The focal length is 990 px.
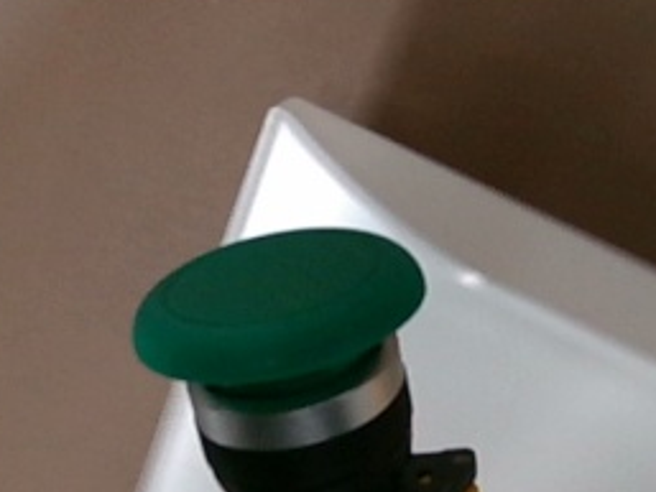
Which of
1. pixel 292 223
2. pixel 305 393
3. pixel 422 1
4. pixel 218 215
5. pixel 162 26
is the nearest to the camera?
pixel 305 393

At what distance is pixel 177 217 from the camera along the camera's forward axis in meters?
0.444

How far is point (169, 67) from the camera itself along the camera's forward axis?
41.1cm

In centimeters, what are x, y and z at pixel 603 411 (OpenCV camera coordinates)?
(9.7, 5.8, 34.0)

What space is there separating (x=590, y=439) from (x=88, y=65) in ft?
0.830

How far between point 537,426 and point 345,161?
12.7 centimetres

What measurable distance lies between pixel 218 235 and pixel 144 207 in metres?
0.036

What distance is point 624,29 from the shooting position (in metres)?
0.347

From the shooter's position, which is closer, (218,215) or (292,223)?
(292,223)

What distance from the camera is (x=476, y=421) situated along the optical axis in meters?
0.360

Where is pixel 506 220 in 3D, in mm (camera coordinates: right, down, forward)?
(56, -8, 303)

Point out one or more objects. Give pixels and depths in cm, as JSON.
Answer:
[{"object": "green-capped button", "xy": [279, 309], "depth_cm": 12.7}]

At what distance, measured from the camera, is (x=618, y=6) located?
1.130 feet

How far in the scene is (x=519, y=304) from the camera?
261mm

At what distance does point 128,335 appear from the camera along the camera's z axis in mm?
485

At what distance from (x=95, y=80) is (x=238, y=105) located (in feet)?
0.209

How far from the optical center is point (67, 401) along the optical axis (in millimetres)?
517

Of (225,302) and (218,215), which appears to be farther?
(218,215)
